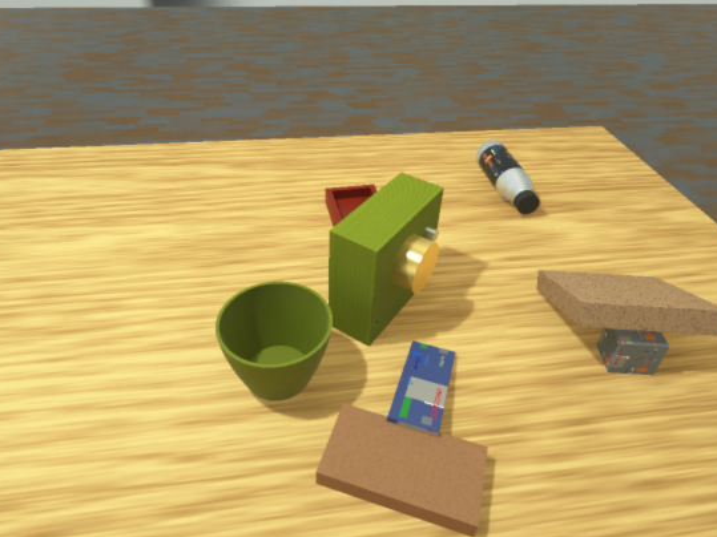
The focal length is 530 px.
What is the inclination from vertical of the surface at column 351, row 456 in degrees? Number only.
90

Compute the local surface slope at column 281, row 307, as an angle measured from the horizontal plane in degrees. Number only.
76

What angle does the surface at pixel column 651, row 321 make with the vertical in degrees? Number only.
28

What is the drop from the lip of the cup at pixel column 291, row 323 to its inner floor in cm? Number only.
6.5

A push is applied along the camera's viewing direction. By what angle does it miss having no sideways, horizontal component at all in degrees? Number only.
49

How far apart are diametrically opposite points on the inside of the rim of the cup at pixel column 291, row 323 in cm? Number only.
9.2

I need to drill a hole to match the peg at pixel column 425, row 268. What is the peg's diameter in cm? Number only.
5.2

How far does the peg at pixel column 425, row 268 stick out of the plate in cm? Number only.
2.2

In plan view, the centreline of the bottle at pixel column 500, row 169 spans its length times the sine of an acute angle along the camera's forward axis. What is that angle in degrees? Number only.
80

